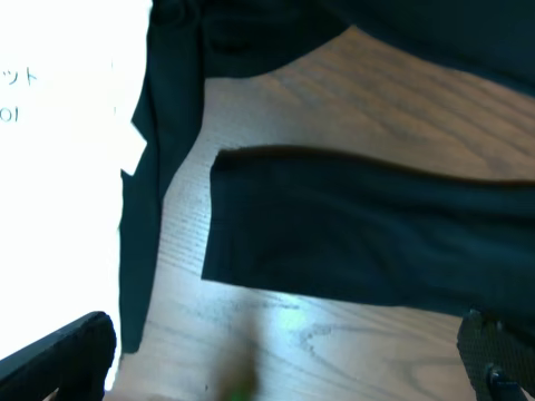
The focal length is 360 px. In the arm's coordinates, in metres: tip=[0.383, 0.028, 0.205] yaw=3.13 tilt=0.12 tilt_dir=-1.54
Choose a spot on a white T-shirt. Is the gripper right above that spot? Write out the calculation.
White T-shirt: at (36, 61)
Where the gripper would land: (288, 155)
Offset right in the image ≈ -0.180 m
Offset up in the image ≈ 0.071 m
Image right, in the arm's axes = (cos(yaw), sin(yaw)) = (cos(3.13), sin(3.13)) = (-1.000, 0.012)
Image up, in the arm's axes = (-sin(yaw), cos(yaw)) = (-0.012, -1.000)
Move = offset right × image right + offset up × image up = -0.180 × (-1.000, 0.012) + 0.071 × (-0.012, -1.000) = (0.179, -0.073) m
Target = tip + move = (0.383, 0.028) + (0.179, -0.073) = (0.562, -0.045) m
Length of the move = √(0.179² + (-0.073)²) = 0.193 m
Lined up (within 0.02 m)? 0.193 ≥ 0.02, so no
